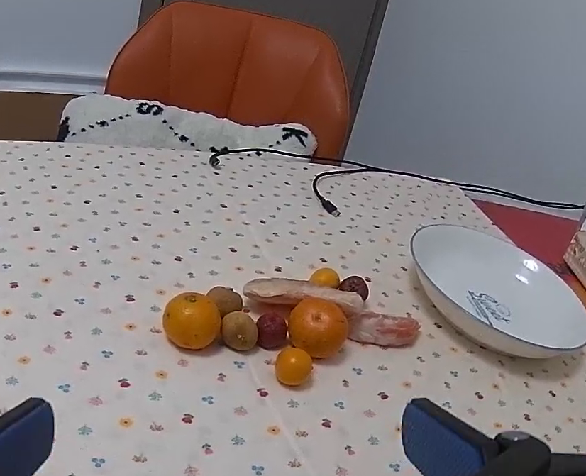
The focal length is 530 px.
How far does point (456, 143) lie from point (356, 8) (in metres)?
0.717

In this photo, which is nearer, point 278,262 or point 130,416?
point 130,416

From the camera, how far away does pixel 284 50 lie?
3.393 feet

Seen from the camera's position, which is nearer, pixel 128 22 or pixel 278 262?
pixel 278 262

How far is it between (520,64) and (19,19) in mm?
1557

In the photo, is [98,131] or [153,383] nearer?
[153,383]

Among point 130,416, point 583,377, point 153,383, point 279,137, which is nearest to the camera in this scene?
point 130,416

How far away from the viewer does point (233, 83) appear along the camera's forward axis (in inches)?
41.67

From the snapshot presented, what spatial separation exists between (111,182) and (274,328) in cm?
27.9

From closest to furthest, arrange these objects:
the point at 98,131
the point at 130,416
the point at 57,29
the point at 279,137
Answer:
the point at 130,416 → the point at 98,131 → the point at 279,137 → the point at 57,29

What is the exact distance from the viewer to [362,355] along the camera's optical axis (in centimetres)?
39.9

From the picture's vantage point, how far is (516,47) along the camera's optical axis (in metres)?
1.304

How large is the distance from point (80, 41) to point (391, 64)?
1.115m

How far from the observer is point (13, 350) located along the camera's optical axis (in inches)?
11.86

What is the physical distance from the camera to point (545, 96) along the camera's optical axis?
3.995 feet

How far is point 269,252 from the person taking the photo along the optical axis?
0.495 m

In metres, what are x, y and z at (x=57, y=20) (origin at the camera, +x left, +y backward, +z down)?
(0.770, -1.547, -0.753)

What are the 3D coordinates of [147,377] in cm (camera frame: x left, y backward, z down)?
(9.2, -31.9, 8.9)

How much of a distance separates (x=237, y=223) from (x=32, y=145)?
279mm

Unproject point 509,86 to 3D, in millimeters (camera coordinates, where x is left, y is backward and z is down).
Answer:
(-607, -1340, -422)

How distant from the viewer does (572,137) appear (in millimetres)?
1140

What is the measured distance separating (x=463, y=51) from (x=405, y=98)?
331 millimetres

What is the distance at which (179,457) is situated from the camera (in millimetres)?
272
